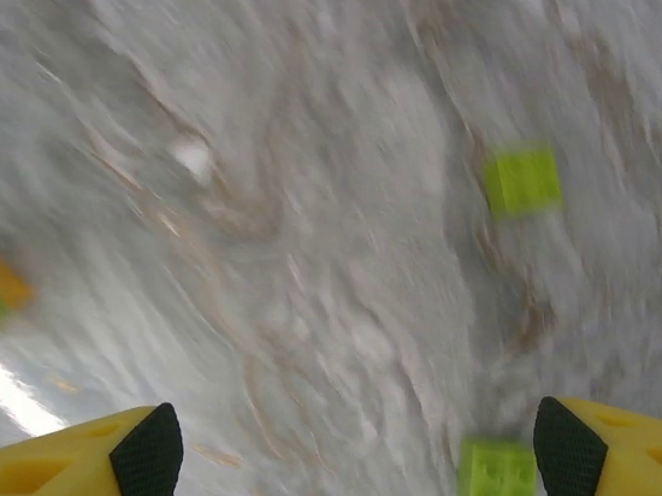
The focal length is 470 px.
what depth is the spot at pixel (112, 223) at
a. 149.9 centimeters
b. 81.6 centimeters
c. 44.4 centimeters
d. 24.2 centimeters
d
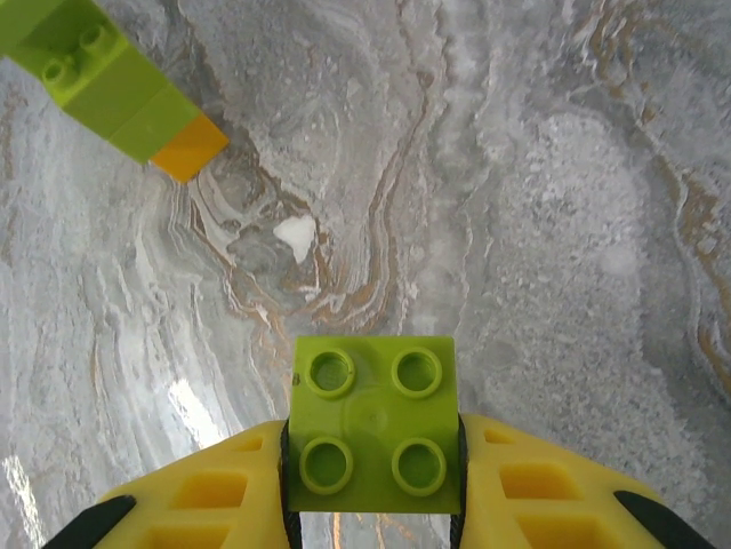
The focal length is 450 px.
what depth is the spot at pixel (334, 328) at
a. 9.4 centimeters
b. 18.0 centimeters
b
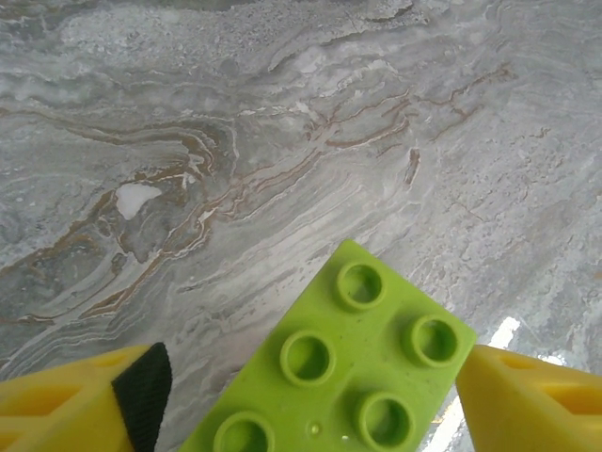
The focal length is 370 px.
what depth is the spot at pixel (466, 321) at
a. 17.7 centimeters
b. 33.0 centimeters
a
